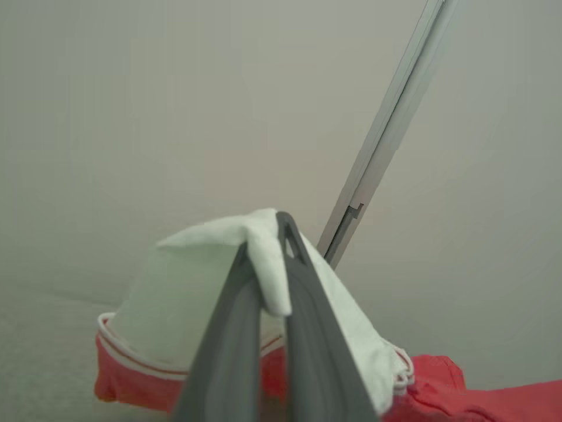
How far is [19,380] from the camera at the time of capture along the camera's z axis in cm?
22.0

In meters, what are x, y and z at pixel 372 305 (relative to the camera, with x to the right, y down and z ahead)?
(0.224, 0.229, 0.704)

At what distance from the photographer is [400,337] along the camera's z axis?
0.75 m

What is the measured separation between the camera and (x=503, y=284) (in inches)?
29.19

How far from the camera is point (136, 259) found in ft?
1.88

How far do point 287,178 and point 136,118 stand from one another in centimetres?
28.9

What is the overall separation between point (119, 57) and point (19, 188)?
29.9 cm

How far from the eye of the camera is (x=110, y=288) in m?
0.59

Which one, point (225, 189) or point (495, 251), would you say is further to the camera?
point (495, 251)

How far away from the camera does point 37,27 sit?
0.42 metres

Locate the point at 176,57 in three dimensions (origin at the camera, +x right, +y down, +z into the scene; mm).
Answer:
(-172, -254, 462)

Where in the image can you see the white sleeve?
(214, 275)

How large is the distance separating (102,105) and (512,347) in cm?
119.8

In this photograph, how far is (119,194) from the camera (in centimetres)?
52.5

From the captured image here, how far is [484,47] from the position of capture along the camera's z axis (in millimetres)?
524

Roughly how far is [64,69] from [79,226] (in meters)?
0.28

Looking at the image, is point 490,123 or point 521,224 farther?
point 521,224

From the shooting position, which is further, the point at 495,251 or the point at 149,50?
the point at 495,251
